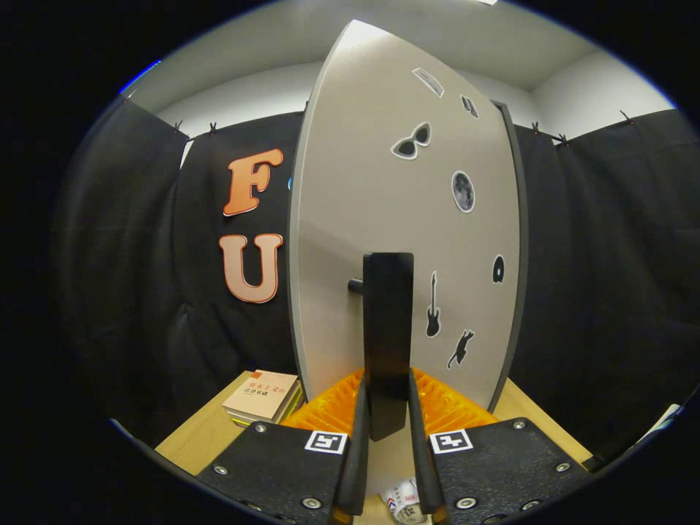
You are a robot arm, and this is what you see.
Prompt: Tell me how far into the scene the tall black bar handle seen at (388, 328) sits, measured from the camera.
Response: 111 mm

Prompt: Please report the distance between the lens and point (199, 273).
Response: 859 mm

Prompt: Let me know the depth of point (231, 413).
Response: 461 mm

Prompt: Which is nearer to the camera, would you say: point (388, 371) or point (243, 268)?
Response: point (388, 371)

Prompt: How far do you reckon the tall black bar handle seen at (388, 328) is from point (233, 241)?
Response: 843 mm

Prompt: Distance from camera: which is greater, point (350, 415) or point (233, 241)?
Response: point (233, 241)

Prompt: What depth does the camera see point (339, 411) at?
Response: 91 mm

